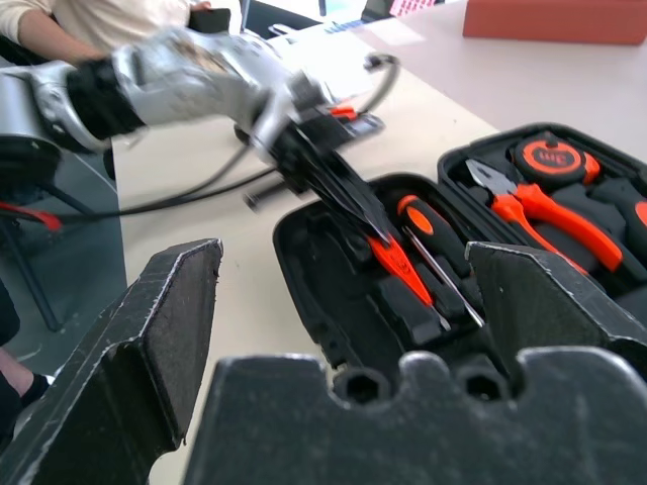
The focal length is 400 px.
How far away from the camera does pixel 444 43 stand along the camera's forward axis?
60.0 centimetres

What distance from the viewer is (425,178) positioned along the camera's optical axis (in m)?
0.325

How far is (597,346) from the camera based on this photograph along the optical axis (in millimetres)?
60

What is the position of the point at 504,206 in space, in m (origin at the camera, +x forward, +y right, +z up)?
(0.293, 0.135, 0.023)

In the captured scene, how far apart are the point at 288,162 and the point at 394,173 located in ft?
0.323

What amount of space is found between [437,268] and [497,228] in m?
0.052

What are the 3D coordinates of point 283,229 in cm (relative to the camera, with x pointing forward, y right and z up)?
(30.1, -2.7, 0.7)

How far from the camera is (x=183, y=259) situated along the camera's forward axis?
0.077 meters

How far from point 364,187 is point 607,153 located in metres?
0.209

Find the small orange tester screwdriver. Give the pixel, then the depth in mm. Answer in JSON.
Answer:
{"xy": [399, 267], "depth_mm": 272}

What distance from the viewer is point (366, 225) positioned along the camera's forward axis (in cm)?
28.6

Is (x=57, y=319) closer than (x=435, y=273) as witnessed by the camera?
No

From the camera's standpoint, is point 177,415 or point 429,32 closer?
point 177,415

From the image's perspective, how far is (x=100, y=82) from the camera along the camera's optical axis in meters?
0.277

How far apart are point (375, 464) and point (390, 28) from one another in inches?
29.22

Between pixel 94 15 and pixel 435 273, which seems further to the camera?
pixel 94 15

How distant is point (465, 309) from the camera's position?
247mm

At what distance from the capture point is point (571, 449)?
0.040 metres
